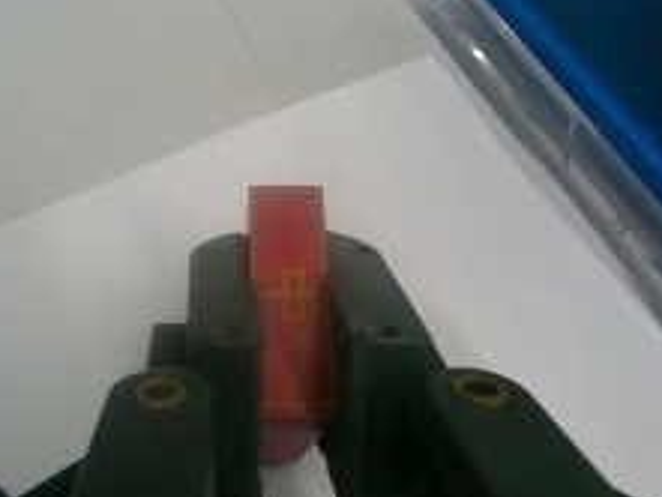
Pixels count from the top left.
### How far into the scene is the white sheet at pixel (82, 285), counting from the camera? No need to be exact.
Around 13 centimeters.

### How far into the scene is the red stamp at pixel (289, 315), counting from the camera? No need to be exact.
Around 9 centimeters.

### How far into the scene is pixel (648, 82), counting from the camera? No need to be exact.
Around 15 centimeters.

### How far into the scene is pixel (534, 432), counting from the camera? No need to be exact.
Around 7 centimeters.

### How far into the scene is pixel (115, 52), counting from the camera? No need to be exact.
Around 16 centimeters.

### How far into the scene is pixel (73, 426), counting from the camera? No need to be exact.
Around 12 centimeters.

